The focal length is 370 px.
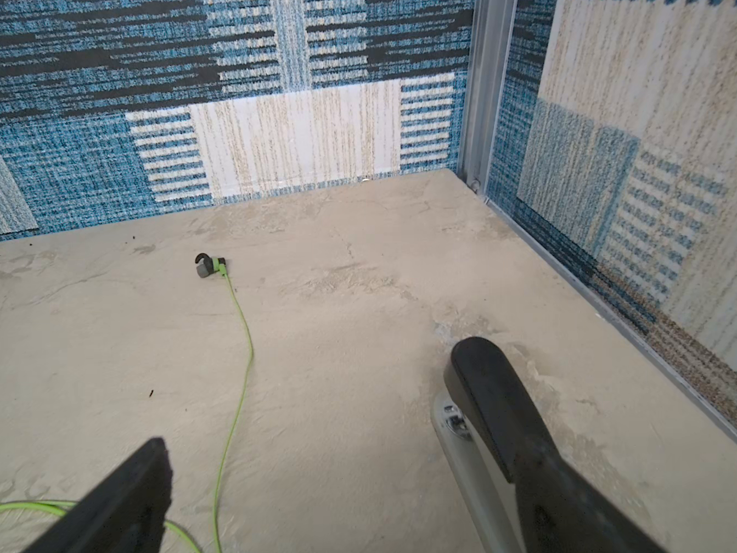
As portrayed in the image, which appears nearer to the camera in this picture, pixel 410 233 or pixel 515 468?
pixel 515 468

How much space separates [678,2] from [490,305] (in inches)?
8.65

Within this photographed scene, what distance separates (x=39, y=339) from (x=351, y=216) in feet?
1.003

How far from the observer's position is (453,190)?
1.518ft

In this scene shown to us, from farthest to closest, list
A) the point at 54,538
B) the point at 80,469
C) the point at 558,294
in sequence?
the point at 558,294 → the point at 80,469 → the point at 54,538

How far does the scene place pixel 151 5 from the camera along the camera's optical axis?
345mm

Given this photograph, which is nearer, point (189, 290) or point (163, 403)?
point (163, 403)

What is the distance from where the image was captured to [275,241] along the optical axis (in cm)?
38.9

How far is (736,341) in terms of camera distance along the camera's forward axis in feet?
0.852

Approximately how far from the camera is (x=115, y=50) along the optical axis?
35.6cm

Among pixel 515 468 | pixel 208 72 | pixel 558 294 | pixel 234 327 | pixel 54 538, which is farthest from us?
pixel 208 72

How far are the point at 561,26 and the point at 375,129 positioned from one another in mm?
218

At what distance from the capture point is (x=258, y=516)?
0.651 ft

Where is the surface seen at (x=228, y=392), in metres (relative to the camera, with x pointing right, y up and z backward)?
(-0.097, -0.074, -0.252)

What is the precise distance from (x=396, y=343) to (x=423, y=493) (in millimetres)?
98

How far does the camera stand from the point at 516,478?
102 mm

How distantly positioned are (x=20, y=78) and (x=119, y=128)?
9.5 cm

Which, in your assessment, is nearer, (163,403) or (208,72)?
(163,403)

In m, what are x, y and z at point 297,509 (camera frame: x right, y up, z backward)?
(-0.038, -0.114, -0.201)

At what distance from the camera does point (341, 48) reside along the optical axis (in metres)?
0.410

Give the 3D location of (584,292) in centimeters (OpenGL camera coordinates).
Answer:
(19.2, -1.2, -34.8)

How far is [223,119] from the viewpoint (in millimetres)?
419

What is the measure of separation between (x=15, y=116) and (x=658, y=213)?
0.606 meters
